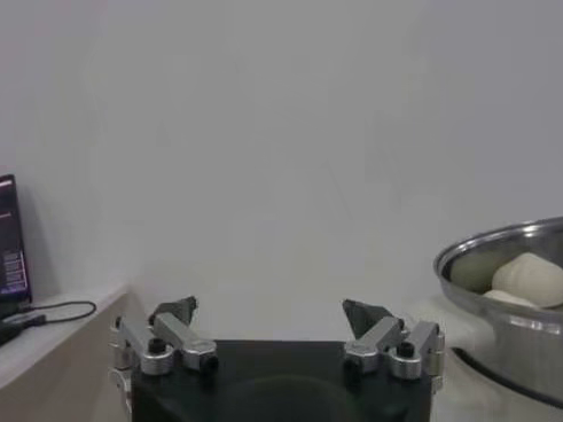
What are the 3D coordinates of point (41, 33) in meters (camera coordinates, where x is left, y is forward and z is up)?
(0.453, 0.678, 0.335)

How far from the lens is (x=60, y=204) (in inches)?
27.74

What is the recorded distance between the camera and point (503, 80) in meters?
0.650

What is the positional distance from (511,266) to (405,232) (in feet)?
0.774

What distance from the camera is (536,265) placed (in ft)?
1.461

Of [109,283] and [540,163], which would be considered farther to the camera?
[109,283]

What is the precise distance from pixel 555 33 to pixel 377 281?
49.1 centimetres

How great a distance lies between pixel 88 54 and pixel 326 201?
20.43 inches

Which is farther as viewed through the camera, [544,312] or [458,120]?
[458,120]

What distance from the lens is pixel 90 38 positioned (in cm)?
67.7

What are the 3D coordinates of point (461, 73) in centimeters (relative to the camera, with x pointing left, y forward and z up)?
(-30.2, 65.4, 23.1)

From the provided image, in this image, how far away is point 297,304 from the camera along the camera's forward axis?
706mm

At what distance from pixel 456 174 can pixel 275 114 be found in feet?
1.093

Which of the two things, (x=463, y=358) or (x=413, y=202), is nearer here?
(x=463, y=358)

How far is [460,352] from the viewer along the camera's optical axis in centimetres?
36.7

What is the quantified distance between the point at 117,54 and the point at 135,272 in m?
0.410

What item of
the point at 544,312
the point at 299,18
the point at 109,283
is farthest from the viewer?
the point at 109,283

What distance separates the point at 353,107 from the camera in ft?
2.198

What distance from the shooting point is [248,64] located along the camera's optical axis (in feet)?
2.200

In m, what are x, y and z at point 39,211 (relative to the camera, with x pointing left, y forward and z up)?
(0.476, 0.707, -0.001)

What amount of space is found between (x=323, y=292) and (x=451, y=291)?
0.359 metres

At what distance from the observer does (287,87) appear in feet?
2.204

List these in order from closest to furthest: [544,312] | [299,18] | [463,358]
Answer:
[544,312] < [463,358] < [299,18]
